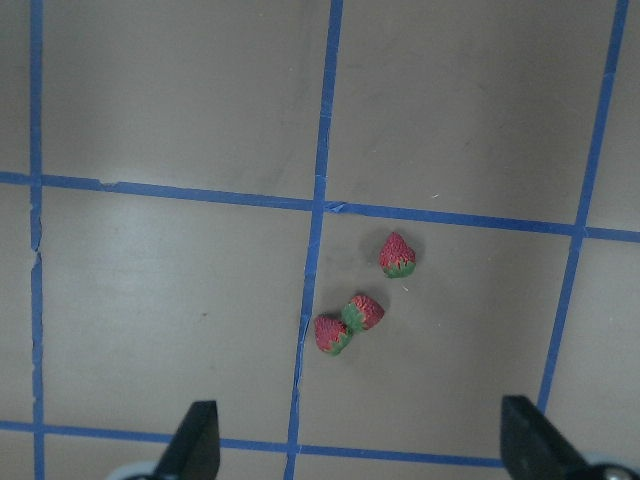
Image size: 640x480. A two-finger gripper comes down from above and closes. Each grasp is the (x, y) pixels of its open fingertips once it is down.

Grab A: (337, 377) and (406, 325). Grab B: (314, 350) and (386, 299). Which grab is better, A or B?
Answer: B

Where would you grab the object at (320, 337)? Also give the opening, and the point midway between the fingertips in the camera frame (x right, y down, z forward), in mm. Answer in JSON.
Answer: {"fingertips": [[330, 300], [362, 340]], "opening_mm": 49, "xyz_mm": [23, 72, 423]}

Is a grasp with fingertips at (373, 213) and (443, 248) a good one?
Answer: No

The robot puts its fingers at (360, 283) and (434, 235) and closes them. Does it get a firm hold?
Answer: Yes

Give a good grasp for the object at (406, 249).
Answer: [[371, 274], [418, 238]]

